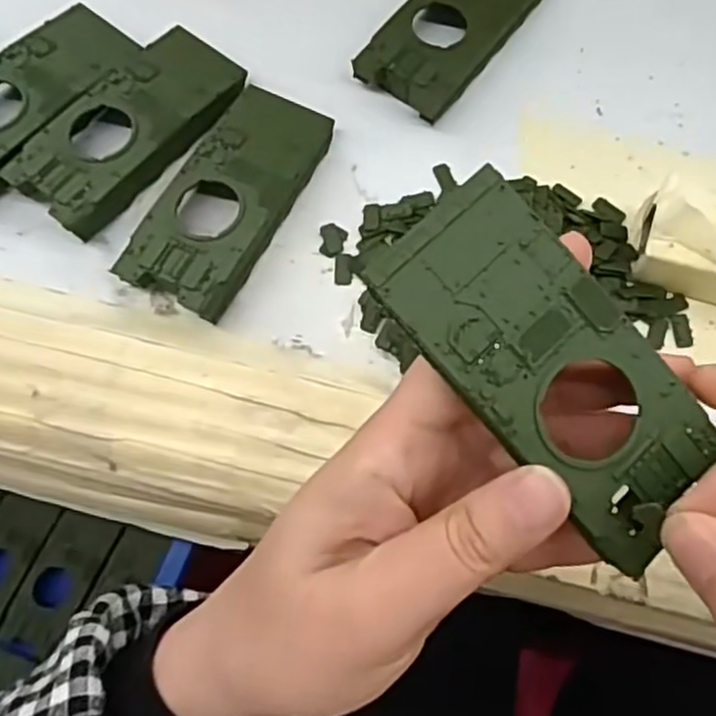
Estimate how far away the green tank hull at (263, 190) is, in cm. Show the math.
Opposite edges: (289, 100), (167, 292)
Real span ~ 9.9 cm
Apparent span = sqrt((289 - 167)**2 + (292 - 100)**2) = 227 px
Focal length ~ 720 px
Distance from the camera = focal length * real span / apparent span = 720 * 9.9 / 227 = 31.4 cm
